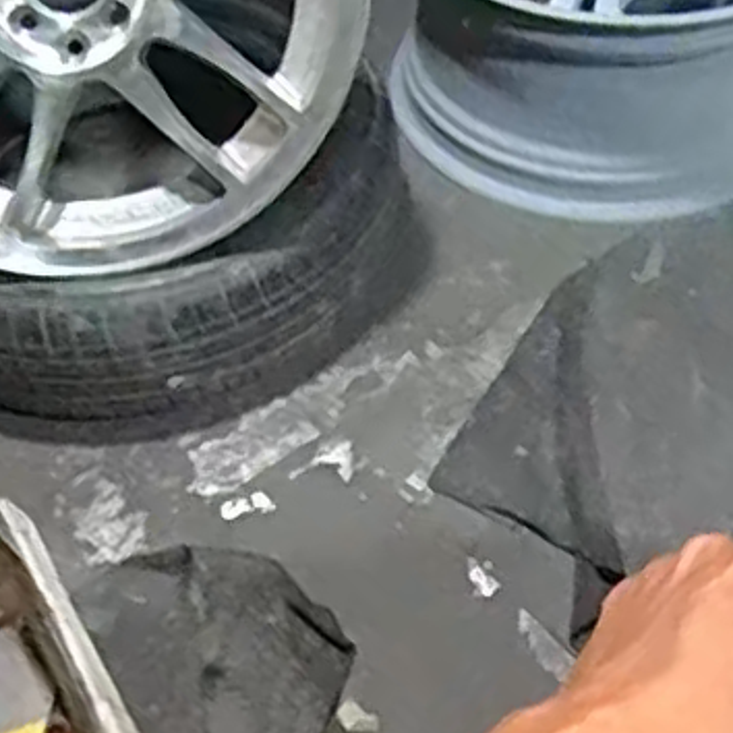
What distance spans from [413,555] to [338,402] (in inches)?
6.46

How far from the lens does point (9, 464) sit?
1.021 m

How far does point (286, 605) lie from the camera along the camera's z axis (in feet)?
2.959

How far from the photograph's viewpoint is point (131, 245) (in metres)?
0.951

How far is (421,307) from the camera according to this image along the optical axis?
1087 millimetres

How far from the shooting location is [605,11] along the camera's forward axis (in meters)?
1.061

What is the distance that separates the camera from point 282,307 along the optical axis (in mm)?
995

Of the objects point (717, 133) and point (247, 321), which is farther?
point (717, 133)

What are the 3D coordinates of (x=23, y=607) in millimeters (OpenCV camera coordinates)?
(-255, 179, 880)

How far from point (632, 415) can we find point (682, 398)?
0.045m

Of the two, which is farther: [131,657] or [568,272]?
[568,272]

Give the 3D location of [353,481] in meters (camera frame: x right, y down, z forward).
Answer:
(-0.011, 0.095, 0.981)

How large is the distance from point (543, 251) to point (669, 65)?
21.3 centimetres

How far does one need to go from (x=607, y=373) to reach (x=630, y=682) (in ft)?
2.269

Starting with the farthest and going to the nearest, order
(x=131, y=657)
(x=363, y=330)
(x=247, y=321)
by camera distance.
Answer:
(x=363, y=330), (x=247, y=321), (x=131, y=657)

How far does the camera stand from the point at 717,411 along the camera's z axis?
98.8 centimetres

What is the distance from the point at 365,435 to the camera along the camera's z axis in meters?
1.009

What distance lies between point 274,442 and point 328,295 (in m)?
0.137

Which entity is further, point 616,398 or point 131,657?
point 616,398

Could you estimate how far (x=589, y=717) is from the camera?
35.2cm

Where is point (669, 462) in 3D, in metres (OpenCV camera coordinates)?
(0.248, 0.078, 0.964)

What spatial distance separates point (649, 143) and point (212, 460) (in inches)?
20.88

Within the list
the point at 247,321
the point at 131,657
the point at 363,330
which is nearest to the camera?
the point at 131,657
